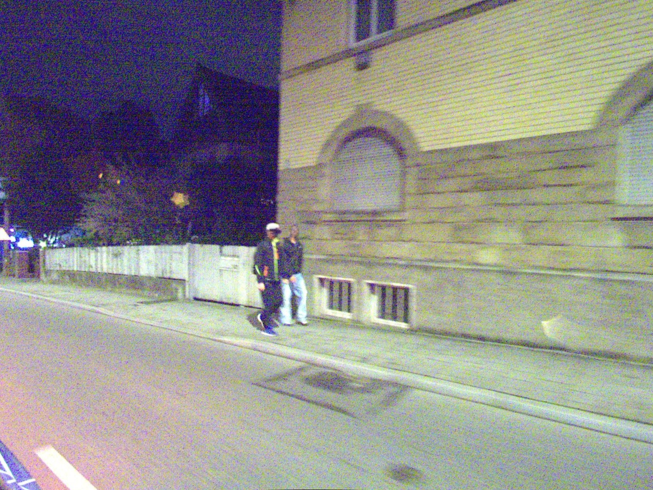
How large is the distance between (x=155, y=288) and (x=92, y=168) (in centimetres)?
1913

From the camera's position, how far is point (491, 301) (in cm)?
591

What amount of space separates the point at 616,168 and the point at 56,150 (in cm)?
3004

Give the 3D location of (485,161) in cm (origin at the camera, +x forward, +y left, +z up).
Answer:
(603, -234, 119)

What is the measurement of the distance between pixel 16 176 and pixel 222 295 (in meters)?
21.7

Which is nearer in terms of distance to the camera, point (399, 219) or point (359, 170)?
point (399, 219)

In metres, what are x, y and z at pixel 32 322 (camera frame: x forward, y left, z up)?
(8.74, 6.43, -1.64)

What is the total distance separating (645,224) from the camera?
4.87 metres

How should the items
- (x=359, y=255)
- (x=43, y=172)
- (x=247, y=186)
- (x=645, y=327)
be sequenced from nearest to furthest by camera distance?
(x=645, y=327)
(x=359, y=255)
(x=247, y=186)
(x=43, y=172)

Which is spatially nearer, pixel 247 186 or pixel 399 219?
pixel 399 219

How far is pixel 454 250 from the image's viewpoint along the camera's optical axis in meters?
6.35

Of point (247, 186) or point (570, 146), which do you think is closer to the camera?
point (570, 146)

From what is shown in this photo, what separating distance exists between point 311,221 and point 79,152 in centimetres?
2475

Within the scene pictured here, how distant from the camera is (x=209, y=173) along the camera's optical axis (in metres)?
22.9

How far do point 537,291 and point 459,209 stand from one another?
1.57 meters

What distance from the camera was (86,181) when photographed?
2638cm

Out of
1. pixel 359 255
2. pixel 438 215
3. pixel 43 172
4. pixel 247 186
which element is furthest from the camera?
pixel 43 172

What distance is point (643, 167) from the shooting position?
16.6 ft

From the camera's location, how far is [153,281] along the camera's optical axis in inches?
477

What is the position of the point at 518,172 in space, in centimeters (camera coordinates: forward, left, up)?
(575, -269, 99)

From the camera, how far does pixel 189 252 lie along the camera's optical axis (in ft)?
36.3

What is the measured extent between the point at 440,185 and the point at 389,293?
6.46ft

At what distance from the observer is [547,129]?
557cm
